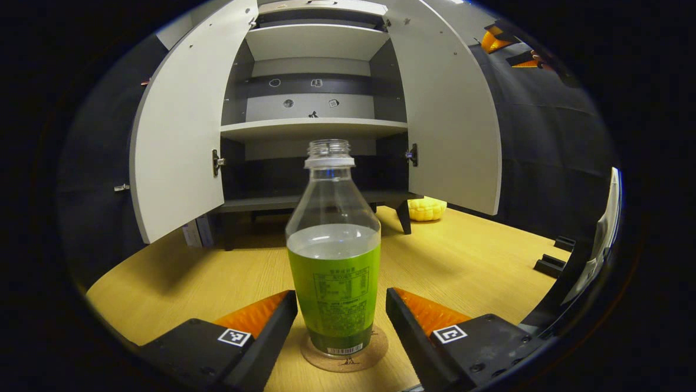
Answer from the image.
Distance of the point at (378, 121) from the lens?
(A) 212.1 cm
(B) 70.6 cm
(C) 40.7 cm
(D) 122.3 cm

(C) 40.7 cm

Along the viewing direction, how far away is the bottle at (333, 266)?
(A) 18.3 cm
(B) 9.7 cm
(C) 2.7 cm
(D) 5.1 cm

(B) 9.7 cm

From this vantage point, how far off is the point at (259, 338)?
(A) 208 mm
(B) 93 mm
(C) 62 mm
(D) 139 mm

(C) 62 mm

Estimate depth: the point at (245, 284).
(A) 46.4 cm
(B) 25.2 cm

(B) 25.2 cm

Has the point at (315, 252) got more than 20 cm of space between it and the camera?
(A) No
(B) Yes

(A) No

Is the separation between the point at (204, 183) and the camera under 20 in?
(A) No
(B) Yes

(B) Yes

